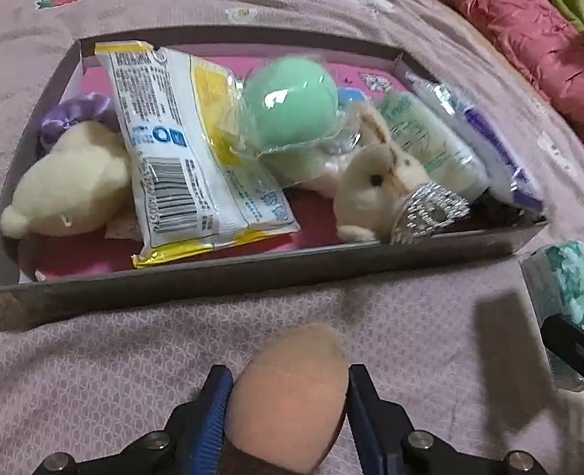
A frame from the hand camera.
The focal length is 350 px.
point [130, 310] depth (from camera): 11.8 centimeters
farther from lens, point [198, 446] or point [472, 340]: point [472, 340]
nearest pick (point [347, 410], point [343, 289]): point [347, 410]
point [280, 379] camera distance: 9.6 centimeters
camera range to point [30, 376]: 9.8 centimeters
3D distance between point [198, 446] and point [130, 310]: 6.5 centimeters
